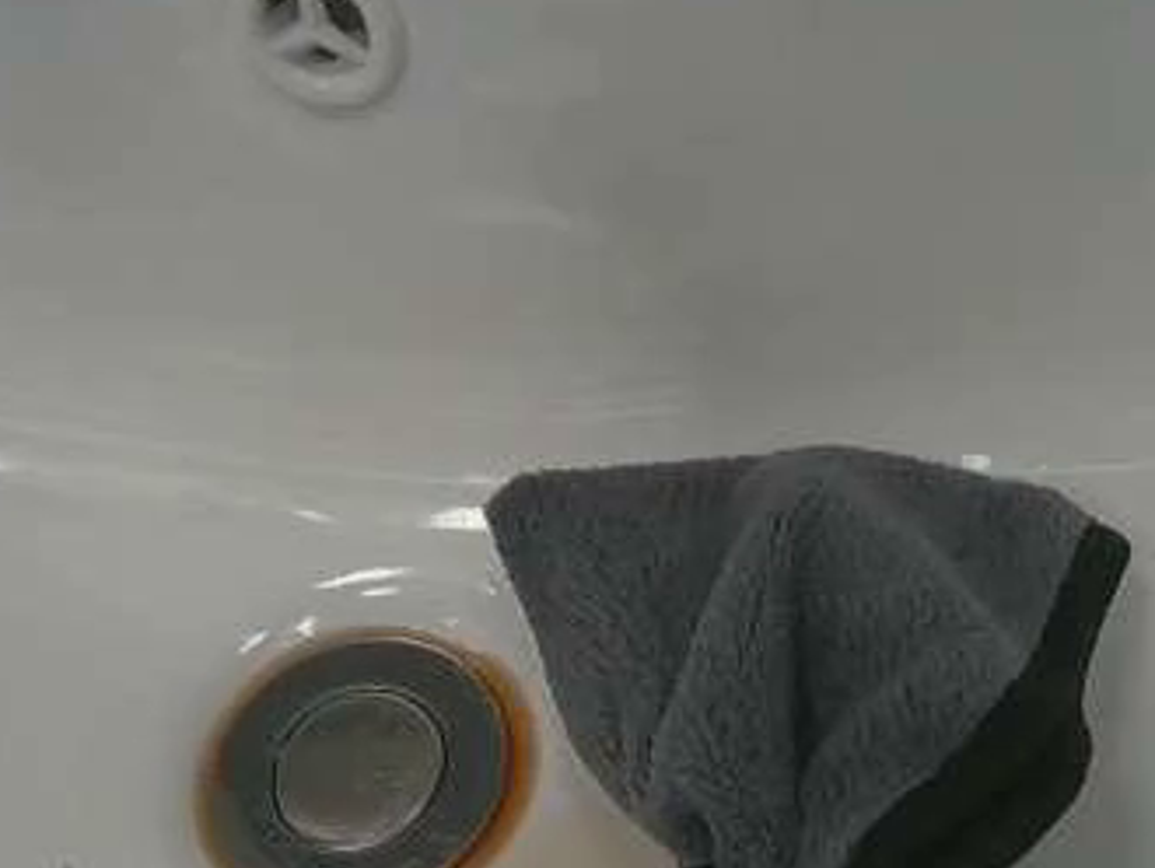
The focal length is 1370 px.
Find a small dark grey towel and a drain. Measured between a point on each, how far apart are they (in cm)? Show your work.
Small dark grey towel: at (820, 652), depth ≈ 18.4 cm
Drain: at (355, 778), depth ≈ 25.9 cm
Offset across the image ≈ 8.8 cm
Depth offset = 25.9 - 18.4 = 7.5 cm
Distance = sqrt(offset across the image^2 + depth offset^2) = sqrt(8.8^2 + 7.5^2) = 11.6 cm
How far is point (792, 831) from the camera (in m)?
0.17
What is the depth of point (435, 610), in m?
0.27
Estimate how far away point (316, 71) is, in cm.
22.1
